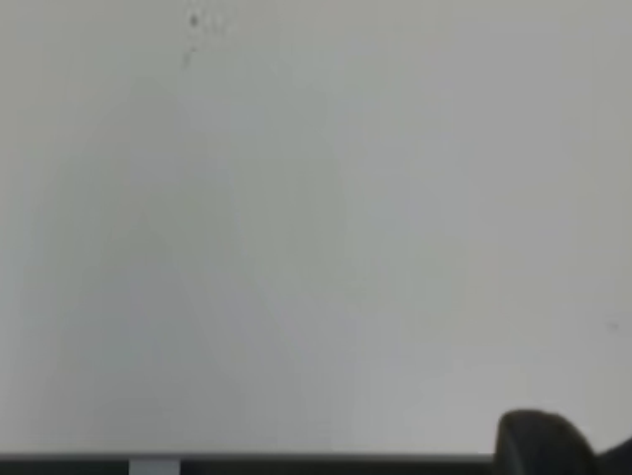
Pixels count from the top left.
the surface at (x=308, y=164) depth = 52.2 centimetres.
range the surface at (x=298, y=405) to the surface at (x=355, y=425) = 2.8 centimetres.
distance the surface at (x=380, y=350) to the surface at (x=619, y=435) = 11.3 centimetres.
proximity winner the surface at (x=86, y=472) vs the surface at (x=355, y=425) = The surface at (x=355, y=425).
